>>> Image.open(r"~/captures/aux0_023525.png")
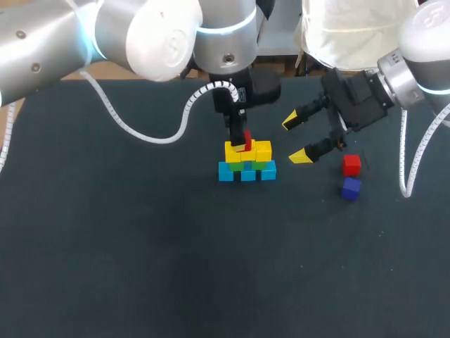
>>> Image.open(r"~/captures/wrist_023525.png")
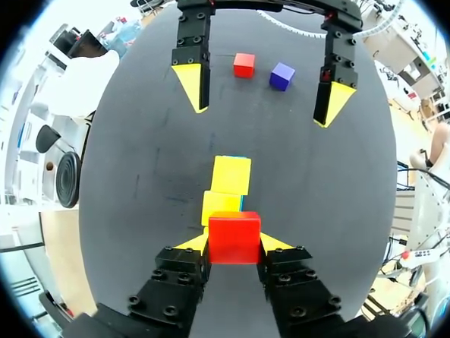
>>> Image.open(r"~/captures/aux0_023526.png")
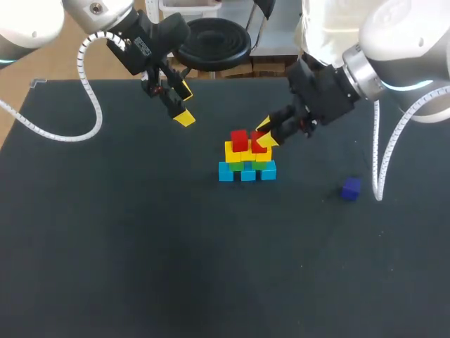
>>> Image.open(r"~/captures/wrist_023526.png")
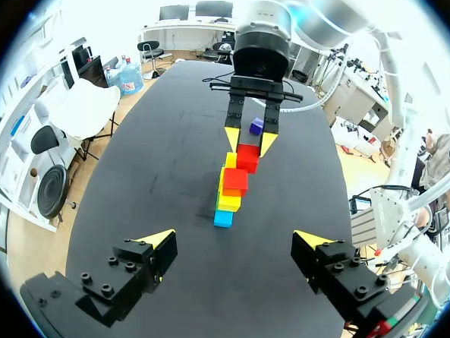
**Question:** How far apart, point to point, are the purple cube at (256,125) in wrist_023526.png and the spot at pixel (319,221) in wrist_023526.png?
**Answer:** 283 millimeters.

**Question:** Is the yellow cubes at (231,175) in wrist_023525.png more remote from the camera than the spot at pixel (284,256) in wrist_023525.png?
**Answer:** Yes.

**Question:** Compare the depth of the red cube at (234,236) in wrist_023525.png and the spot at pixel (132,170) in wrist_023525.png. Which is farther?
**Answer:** The spot at pixel (132,170) in wrist_023525.png.

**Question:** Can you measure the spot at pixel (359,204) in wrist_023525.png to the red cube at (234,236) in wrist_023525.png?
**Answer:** 243 millimeters.

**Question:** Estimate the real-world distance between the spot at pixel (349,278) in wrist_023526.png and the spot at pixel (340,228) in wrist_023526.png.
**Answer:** 371 millimeters.

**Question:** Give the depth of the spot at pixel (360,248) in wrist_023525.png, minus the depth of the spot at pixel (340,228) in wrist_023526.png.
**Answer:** -122 millimeters.

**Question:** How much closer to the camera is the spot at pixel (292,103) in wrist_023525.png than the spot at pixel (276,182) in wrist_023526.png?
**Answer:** 124 millimeters.

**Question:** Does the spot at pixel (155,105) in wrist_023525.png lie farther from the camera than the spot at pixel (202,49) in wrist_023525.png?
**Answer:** Yes.

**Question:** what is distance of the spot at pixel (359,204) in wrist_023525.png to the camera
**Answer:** 193 millimeters.

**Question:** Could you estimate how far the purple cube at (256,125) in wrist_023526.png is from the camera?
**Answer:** 394 millimeters.

